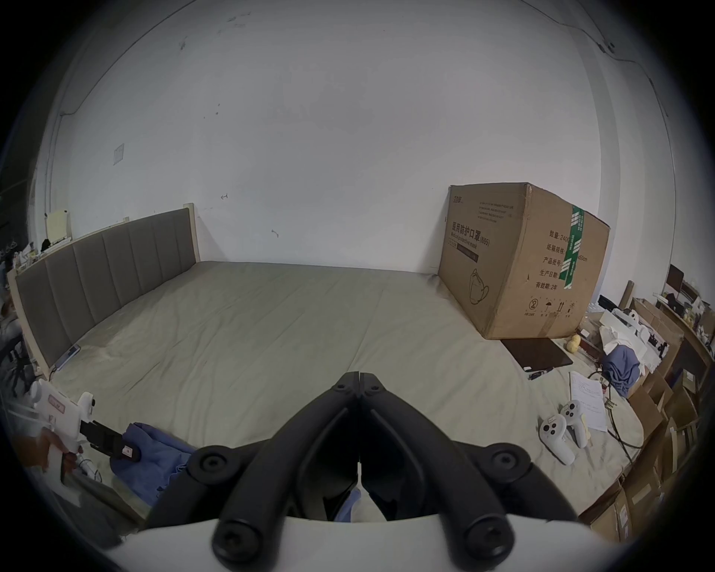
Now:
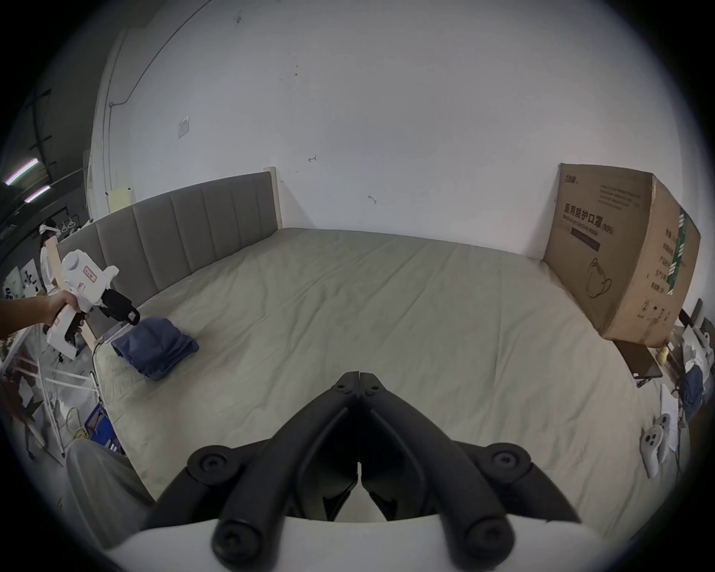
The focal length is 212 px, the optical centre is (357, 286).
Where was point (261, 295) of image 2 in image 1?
[175, 326]
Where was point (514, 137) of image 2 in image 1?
[404, 166]
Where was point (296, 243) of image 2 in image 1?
[209, 276]
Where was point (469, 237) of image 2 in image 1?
[363, 260]
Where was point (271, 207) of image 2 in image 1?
[189, 242]
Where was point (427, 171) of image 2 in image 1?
[322, 205]
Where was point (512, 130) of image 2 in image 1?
[403, 160]
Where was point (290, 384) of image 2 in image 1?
[191, 390]
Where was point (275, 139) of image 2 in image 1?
[195, 175]
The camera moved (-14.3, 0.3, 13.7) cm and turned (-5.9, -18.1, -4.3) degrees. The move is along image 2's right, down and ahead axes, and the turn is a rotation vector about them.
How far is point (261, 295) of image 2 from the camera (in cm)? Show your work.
In image 1: (175, 326)
Lens distortion: too large to triangulate
Depth ≈ 54.9 cm
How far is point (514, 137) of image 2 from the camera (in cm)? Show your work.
In image 1: (404, 166)
Lens distortion: too large to triangulate
Depth ≈ 61.1 cm
